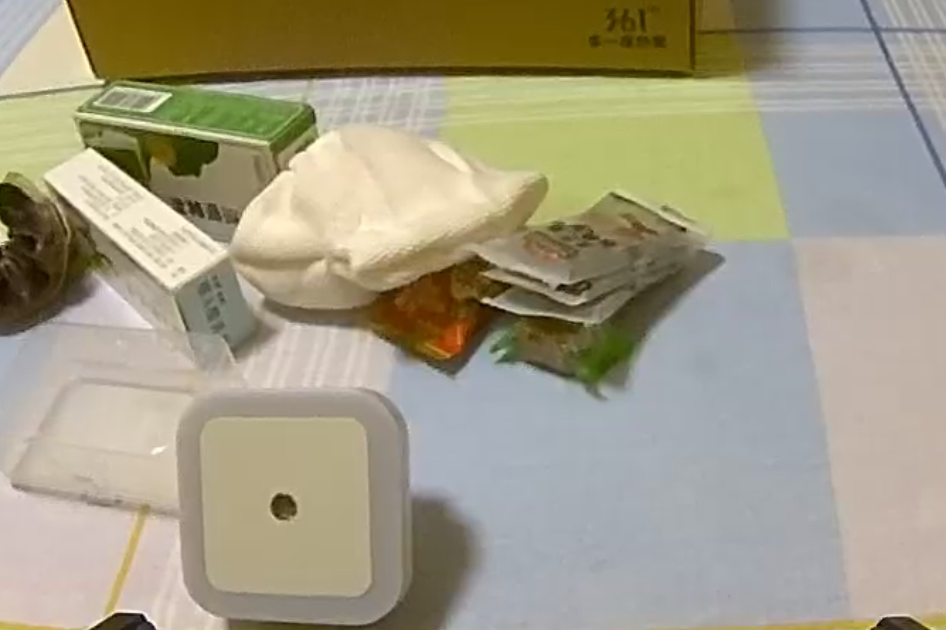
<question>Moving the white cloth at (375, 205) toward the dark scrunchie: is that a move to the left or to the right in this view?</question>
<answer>Left</answer>
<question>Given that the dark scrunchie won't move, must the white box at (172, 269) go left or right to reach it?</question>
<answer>Left</answer>
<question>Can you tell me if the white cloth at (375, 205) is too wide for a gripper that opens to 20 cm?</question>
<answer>No</answer>
